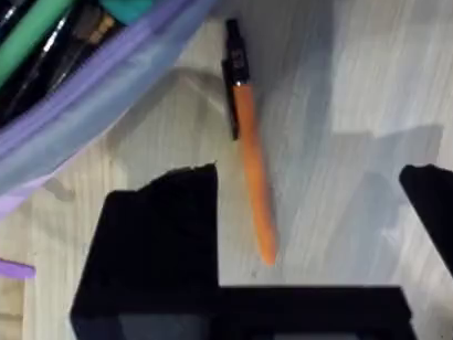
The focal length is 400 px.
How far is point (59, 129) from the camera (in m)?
0.130
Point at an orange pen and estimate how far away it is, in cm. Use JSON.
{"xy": [235, 67], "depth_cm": 21.0}
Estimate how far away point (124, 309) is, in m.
0.118
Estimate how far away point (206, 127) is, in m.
0.227
